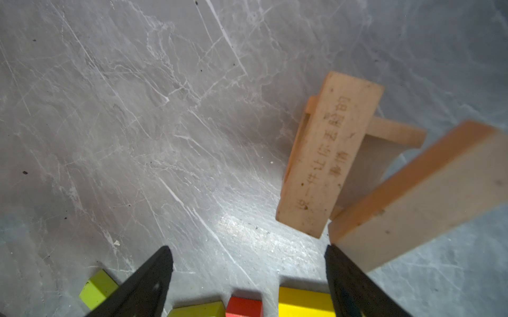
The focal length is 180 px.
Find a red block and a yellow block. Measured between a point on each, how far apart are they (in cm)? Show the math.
Red block: pixel (242, 307), depth ≈ 15.2 cm
Yellow block: pixel (299, 303), depth ≈ 13.6 cm
Gap across the image ≈ 4.7 cm
Depth gap = 15.2 − 13.6 = 1.6 cm
Total distance = √(gap across the image² + depth gap²) = √(4.7² + 1.6²) = 5.0 cm
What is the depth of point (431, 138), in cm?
11.2
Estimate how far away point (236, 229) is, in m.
0.153
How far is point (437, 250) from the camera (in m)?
0.121
